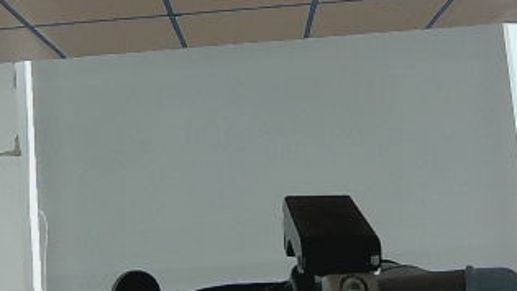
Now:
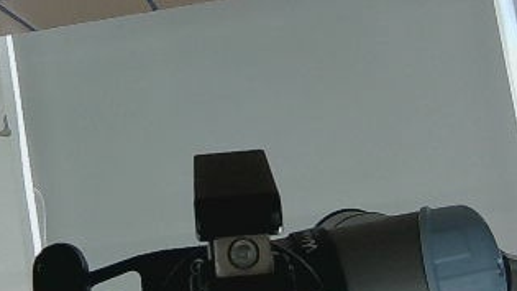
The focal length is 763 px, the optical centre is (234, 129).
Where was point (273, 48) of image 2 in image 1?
[288, 91]
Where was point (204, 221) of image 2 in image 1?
moved
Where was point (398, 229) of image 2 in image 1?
moved
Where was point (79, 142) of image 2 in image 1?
[88, 167]
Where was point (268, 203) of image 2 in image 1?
moved
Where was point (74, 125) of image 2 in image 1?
[85, 151]
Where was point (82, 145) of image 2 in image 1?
[91, 171]
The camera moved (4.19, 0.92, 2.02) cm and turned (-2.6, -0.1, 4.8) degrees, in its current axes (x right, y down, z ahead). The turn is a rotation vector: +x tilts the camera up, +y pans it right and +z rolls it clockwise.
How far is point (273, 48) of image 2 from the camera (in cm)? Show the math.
In image 1: (288, 91)
Lens distortion: small
With the camera's turn undone = (288, 91) rotated by (2.6, 0.1, -4.8) degrees = (285, 52)
Parallax in x = 285 − 273 = 12 px
Pixels from centre = 285 − 234 = 51 px
Depth = (focal length × move right − pixels from centre × move ahead) / parallax = (763 × 4.19 − 51 × 2.02) / 12 = (3196.97 − 103.02) / 12 = 3093.95 / 12 = 257.8 cm
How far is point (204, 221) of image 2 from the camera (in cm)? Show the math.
In image 1: it moved, so can't triangulate
Estimated depth ≈ 24.6 cm
